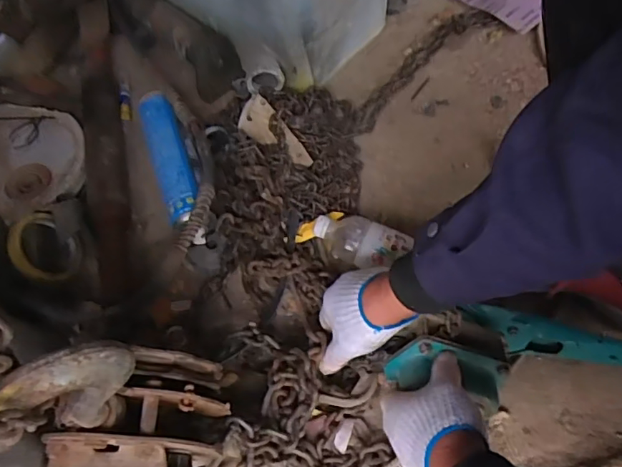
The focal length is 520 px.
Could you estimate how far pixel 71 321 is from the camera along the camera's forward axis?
25.46 inches

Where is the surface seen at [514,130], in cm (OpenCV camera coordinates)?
(14.3, -7.2, 36.8)

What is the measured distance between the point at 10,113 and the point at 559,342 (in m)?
0.895

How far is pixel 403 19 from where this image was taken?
3.118 ft

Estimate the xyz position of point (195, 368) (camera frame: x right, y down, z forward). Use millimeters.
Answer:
(-115, 134, 517)

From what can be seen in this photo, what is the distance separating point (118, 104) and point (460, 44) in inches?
23.01

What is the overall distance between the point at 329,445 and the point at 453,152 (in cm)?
47.3

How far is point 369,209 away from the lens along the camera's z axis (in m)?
0.760

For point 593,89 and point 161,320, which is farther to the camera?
point 161,320

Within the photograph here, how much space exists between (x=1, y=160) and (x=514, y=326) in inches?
30.84

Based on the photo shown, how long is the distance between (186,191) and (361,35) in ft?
1.375

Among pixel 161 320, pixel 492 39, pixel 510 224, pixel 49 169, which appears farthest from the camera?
pixel 492 39

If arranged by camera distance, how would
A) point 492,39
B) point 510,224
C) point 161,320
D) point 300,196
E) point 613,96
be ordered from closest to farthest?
point 613,96
point 510,224
point 161,320
point 300,196
point 492,39

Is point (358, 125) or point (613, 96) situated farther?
point (358, 125)

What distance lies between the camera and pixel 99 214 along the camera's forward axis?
2.410 feet

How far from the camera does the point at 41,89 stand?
2.971 feet

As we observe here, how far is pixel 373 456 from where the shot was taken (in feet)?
1.960

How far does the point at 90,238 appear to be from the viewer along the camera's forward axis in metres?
0.729

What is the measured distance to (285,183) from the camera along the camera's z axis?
759mm

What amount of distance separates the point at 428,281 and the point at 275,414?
255 mm

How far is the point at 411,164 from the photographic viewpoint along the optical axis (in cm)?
81.0

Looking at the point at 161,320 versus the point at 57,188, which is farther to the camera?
the point at 57,188

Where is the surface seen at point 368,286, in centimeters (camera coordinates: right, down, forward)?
(5.9, 5.5, 53.8)
